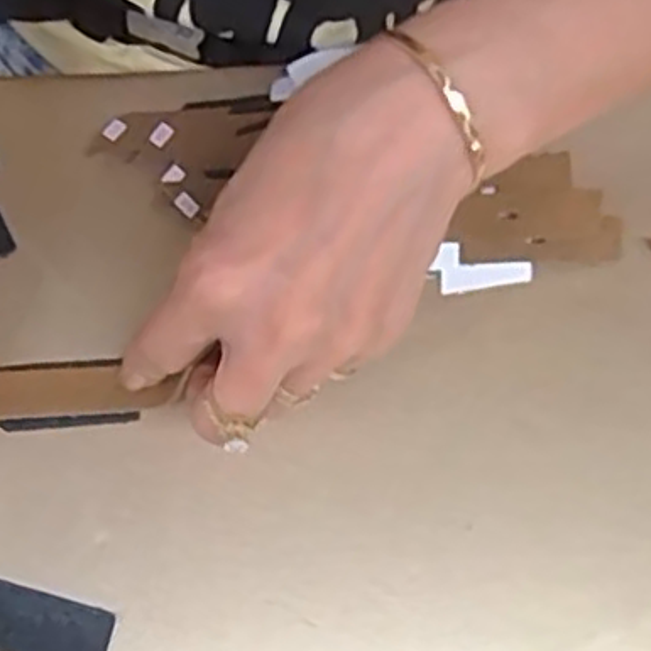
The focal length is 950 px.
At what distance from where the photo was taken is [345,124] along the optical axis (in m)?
0.27

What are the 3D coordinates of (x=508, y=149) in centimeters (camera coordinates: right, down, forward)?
(4.8, -4.7, 28.2)

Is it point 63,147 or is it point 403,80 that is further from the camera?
point 63,147

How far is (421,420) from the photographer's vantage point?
1.097 ft

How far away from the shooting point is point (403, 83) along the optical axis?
0.887 feet

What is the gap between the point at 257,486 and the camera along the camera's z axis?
0.32 metres

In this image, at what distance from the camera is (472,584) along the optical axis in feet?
1.04

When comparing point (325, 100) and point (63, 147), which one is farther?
point (63, 147)

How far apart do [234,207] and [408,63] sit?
0.197 feet

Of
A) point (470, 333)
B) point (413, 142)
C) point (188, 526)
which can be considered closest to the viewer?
point (413, 142)

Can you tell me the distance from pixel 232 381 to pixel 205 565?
0.07 m

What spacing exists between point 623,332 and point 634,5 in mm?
113

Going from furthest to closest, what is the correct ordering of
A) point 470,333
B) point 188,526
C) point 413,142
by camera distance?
point 470,333 → point 188,526 → point 413,142

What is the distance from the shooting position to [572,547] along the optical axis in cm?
32.7

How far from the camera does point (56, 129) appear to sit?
1.152 ft

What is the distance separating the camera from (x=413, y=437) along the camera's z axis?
0.33 meters

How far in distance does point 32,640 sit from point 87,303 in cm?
11.7

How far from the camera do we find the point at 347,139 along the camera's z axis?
267mm

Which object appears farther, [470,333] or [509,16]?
[470,333]

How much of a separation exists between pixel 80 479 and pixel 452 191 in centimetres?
14.9

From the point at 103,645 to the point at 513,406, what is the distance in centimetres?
16.0

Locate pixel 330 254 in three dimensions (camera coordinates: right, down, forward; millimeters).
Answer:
(0, -18, 260)

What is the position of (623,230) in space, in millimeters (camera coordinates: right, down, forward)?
(102, -31, 364)
